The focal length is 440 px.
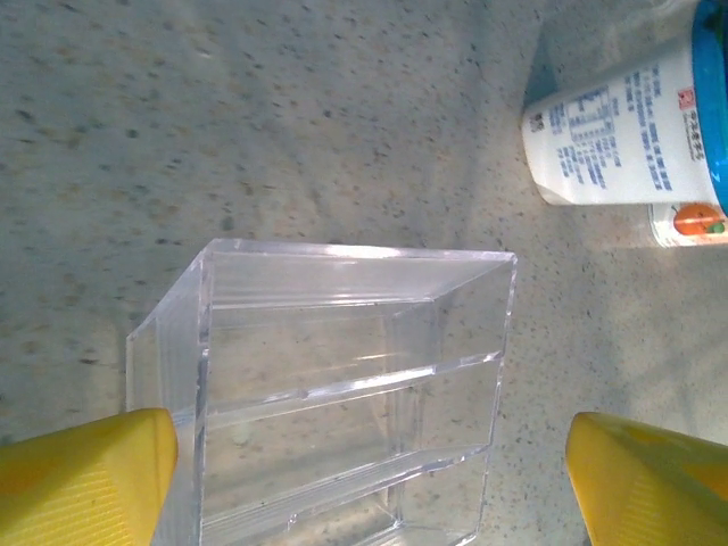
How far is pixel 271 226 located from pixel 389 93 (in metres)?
0.086

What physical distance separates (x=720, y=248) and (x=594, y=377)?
1.122 feet

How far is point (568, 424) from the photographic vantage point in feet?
0.939

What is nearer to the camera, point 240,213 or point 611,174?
point 240,213

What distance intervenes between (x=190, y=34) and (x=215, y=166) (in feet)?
0.142

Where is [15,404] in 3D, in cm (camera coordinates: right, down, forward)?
(-9.1, 3.4, 11.4)

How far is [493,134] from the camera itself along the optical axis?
245 millimetres

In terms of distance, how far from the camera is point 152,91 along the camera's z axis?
0.136 m

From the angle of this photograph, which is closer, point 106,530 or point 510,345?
point 106,530

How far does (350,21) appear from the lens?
0.609ft

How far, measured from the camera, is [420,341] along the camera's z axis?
0.194 metres

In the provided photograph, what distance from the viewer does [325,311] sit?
6.83 inches

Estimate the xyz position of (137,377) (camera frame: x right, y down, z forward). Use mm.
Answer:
(-66, 30, 128)

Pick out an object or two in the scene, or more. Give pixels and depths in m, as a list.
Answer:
- stand (341,375): 0.177 m

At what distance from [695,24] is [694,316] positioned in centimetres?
36.1

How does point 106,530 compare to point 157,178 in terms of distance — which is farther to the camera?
point 157,178

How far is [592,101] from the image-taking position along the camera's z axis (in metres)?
0.223

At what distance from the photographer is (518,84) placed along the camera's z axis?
0.262m
